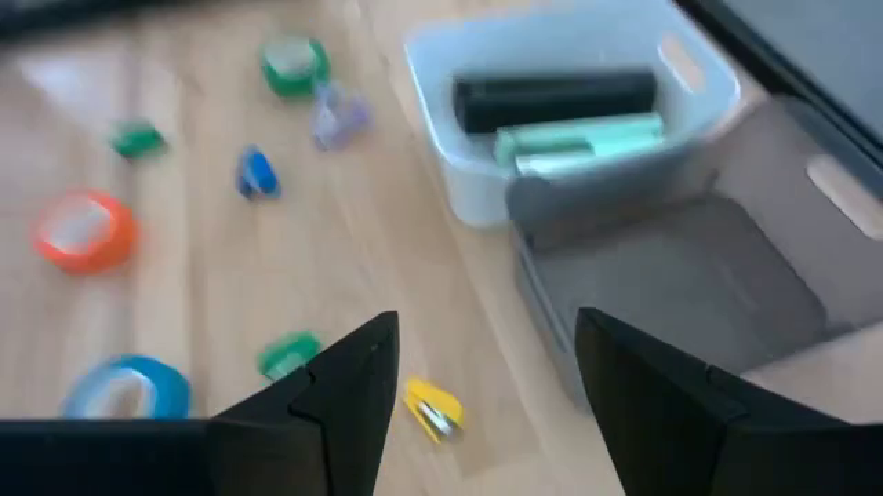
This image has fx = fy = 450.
- How close are the fingertips to the grey bin at (694, 240), distance-wise in mm?
- about 263 mm
- Gripper vs the small yellow stapler in the camera picture: move up or move down to point straight at it?
- down
- Need the left-right offset of the small yellow stapler wrt the fingertips. [mm]
- left by 15 mm
- Let me know the depth of the small yellow stapler. [mm]
- about 255 mm
